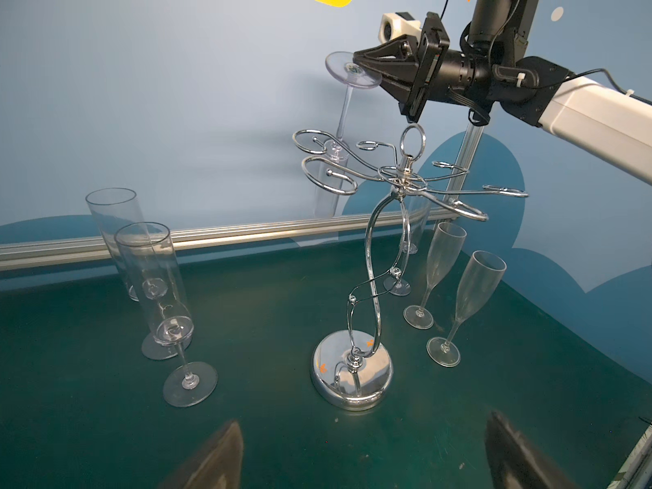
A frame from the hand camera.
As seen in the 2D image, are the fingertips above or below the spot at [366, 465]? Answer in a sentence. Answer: The fingertips appear above the spot at [366, 465] in the 2D image.
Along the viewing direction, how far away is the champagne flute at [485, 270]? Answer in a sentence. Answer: The depth of the champagne flute at [485, 270] is 0.418 meters.
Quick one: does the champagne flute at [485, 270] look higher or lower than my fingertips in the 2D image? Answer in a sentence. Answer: The champagne flute at [485, 270] is higher in the 2D image.
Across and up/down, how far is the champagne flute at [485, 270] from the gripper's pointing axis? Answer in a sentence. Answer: Aligning the claw with the champagne flute at [485, 270] in the gripper frame takes 0.194 meters right and 0.098 meters down.
